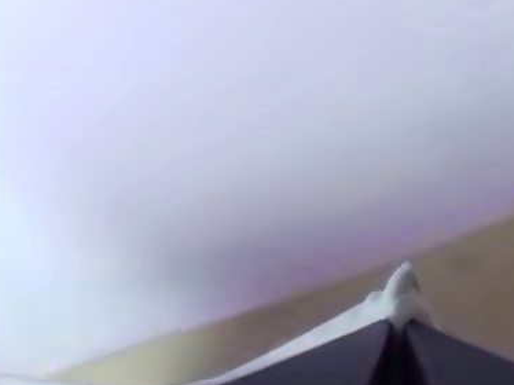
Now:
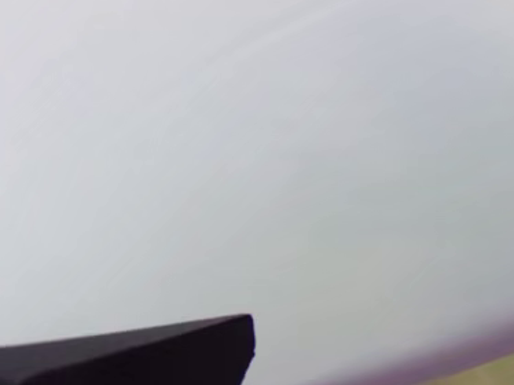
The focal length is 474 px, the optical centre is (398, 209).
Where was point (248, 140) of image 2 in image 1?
[388, 103]
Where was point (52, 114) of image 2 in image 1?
[288, 88]
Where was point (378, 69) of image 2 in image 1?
[447, 72]
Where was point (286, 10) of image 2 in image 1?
[409, 47]
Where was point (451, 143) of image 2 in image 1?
[479, 105]
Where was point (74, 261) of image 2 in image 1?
[277, 168]
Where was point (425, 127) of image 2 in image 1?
[467, 98]
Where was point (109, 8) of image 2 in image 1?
[328, 42]
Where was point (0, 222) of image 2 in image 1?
[233, 146]
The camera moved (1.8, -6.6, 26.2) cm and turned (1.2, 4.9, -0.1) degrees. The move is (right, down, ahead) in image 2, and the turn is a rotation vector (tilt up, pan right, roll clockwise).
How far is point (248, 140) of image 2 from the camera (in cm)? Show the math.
In image 1: (388, 103)
Lens distortion: too large to triangulate
Depth by eye ~ 20.5 cm
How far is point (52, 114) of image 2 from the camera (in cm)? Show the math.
In image 1: (288, 88)
Lens distortion: too large to triangulate
Depth by eye ~ 17.7 cm
